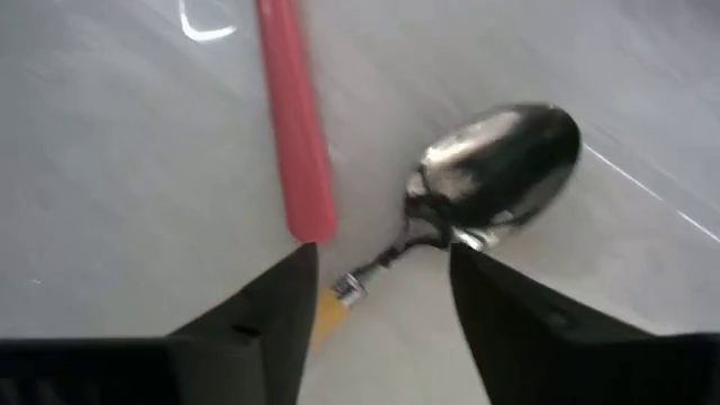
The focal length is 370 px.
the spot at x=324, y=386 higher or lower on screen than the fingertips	Lower.
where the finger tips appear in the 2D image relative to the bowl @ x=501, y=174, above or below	Below.
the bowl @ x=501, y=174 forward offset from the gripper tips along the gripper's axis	1.7 centimeters.
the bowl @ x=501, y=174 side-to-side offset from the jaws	Right by 3.5 centimeters.
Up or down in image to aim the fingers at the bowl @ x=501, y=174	Up.
